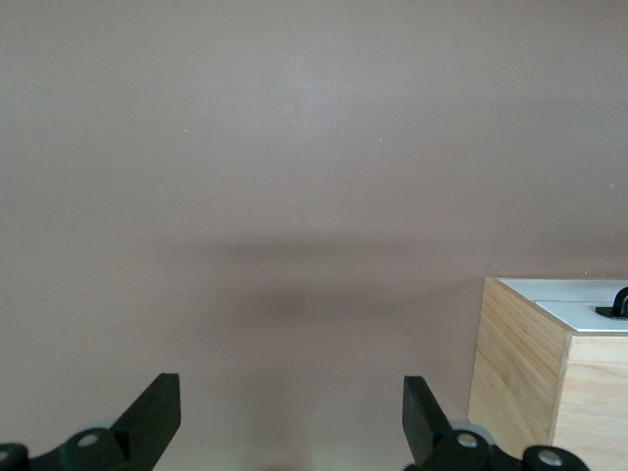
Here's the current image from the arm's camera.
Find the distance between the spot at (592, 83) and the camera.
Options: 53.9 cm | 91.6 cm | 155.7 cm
53.9 cm
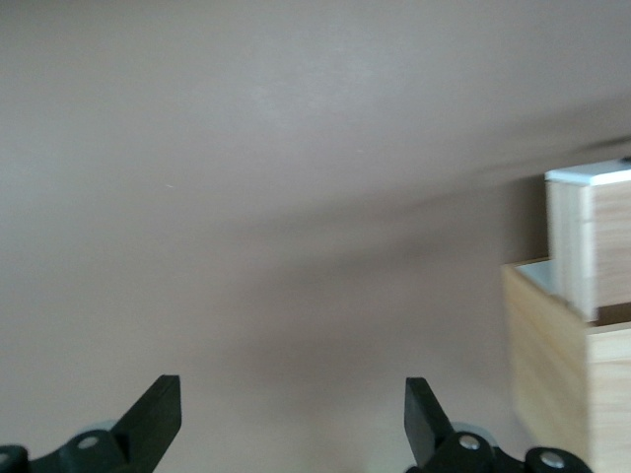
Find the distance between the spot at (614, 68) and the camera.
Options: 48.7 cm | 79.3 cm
48.7 cm
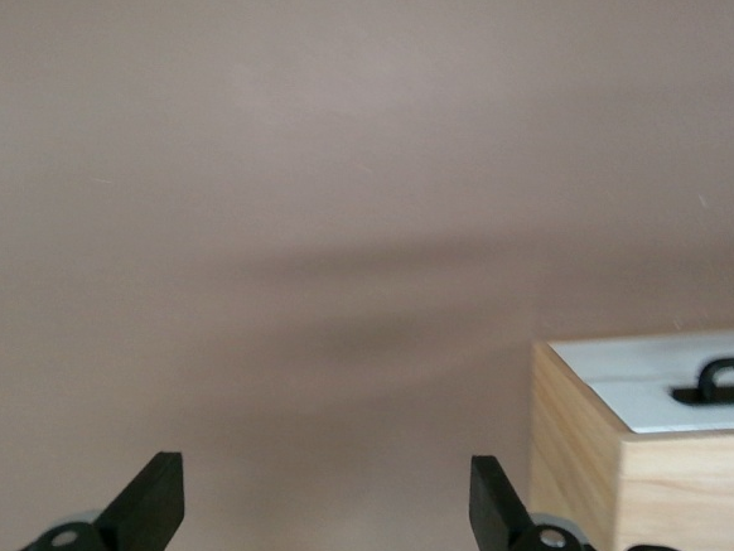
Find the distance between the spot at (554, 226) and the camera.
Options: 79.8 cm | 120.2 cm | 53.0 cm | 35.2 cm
53.0 cm
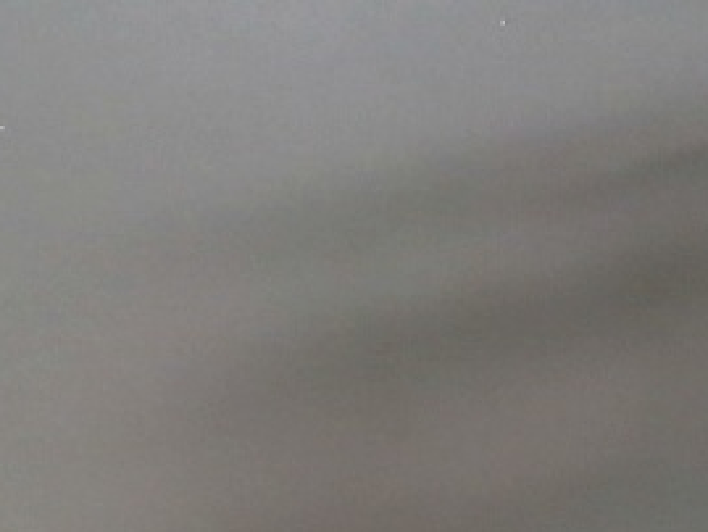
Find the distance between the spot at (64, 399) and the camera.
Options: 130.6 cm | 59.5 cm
59.5 cm
